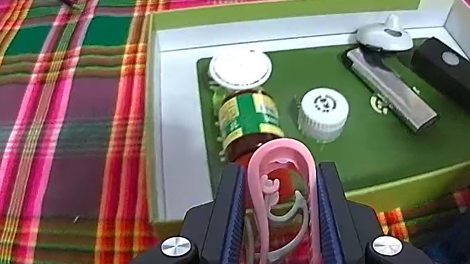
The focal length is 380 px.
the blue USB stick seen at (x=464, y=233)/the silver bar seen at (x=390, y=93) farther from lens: silver bar
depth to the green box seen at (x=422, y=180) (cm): 16.2
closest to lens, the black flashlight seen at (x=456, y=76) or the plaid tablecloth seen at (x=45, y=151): plaid tablecloth
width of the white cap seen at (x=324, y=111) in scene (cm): 2.7
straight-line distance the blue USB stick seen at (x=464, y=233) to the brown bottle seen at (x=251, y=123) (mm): 121
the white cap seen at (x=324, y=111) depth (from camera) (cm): 20.5
